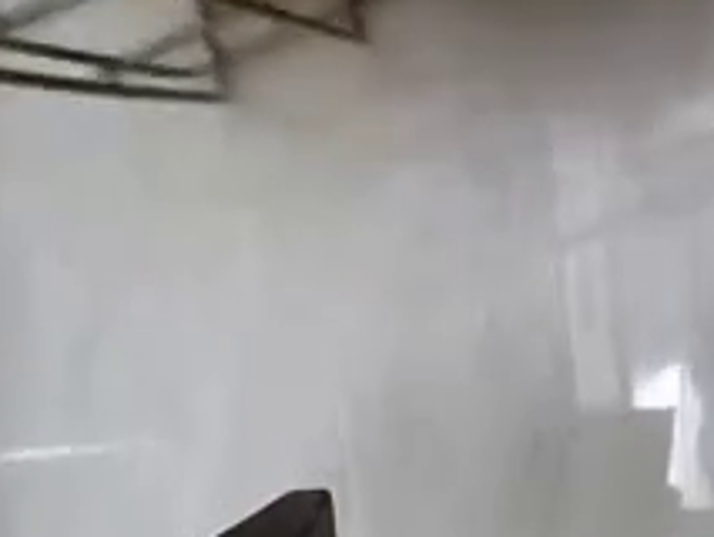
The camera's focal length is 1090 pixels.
1. How far is pixel 51,45 from me, looking through this camera in centimeters? No need to be exact.
20
2. Distance of pixel 595,471 relative to pixel 695,25 in centimeters? No need to be exact.
7
3. Kindly provide the distance between pixel 51,45 and pixel 695,323. Report lengths in centimeters. No need to be exact.
12
4. Camera-to-pixel 611,297 range in centimeters? No need to be exact.
16
5. please estimate depth for pixel 695,323
Report lengths in centimeters. No need to be exact.
15
